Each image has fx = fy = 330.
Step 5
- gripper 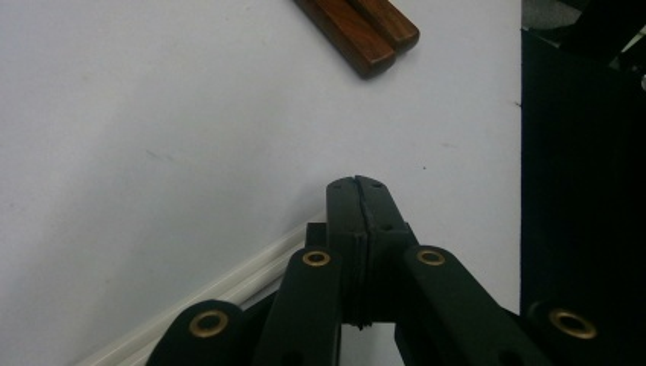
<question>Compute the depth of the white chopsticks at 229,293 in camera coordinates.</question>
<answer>9.6 cm</answer>
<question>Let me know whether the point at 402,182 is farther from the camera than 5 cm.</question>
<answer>yes</answer>
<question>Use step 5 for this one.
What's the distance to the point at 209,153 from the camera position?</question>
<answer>11.6 cm</answer>
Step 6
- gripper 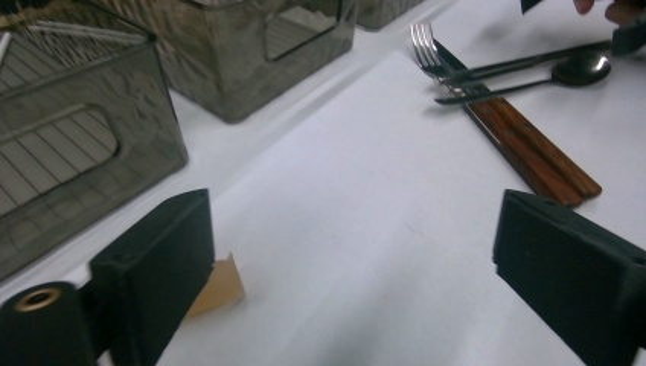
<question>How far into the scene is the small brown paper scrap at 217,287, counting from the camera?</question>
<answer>13.7 cm</answer>
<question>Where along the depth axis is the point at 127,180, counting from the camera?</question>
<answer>16.8 cm</answer>
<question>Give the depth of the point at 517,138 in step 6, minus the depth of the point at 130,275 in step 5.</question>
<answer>12.1 cm</answer>
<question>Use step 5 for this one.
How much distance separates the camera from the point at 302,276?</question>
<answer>6.3 cm</answer>
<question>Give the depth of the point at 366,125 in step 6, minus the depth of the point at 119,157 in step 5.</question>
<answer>12.1 cm</answer>
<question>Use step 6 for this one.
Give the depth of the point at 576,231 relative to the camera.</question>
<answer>6.8 cm</answer>
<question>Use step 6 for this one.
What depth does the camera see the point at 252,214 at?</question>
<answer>17.8 cm</answer>
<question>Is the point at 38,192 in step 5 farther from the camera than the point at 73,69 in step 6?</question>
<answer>no</answer>
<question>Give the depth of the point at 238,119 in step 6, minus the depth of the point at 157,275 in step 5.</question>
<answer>12.6 cm</answer>
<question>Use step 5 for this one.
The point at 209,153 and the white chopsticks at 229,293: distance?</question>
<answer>4.8 cm</answer>
